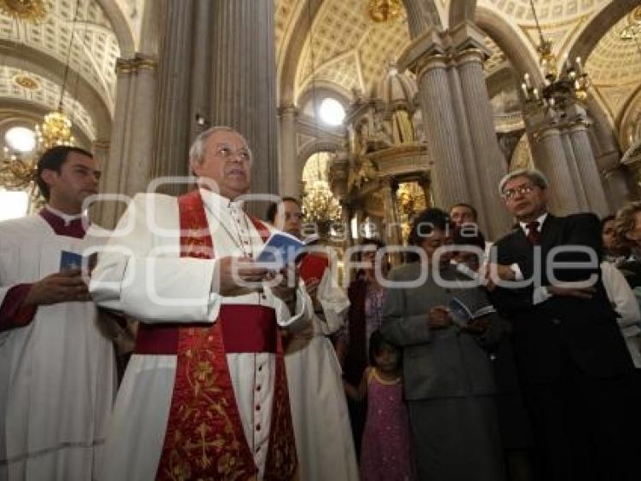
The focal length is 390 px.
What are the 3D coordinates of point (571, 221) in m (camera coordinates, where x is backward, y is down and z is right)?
(-2.25, -0.11, 1.45)

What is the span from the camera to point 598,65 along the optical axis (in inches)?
650

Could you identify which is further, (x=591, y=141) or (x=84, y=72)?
(x=591, y=141)

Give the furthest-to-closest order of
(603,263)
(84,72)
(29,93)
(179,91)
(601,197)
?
1. (29,93)
2. (84,72)
3. (601,197)
4. (179,91)
5. (603,263)

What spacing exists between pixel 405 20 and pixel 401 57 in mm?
7468

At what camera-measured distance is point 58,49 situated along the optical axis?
13.4m

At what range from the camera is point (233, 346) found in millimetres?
1471

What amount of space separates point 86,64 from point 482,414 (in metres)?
16.0

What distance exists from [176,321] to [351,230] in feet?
40.9

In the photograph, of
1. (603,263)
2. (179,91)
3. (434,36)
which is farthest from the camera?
(434,36)

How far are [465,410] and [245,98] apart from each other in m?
3.27

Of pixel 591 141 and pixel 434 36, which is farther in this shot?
pixel 591 141

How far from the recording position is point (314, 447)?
1.86 m

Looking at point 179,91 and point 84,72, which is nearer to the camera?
point 179,91

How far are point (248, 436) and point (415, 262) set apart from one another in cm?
167

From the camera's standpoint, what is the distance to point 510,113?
20034mm

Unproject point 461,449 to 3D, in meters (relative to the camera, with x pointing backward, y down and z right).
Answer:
(-2.14, 1.15, 0.78)

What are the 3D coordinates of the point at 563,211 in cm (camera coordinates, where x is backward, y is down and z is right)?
(-1038, -79, 646)

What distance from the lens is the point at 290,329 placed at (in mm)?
1694

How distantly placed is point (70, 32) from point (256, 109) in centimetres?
1243

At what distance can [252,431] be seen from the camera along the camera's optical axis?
143cm

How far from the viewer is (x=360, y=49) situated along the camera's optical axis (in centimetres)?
1609

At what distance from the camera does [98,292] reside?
1298mm
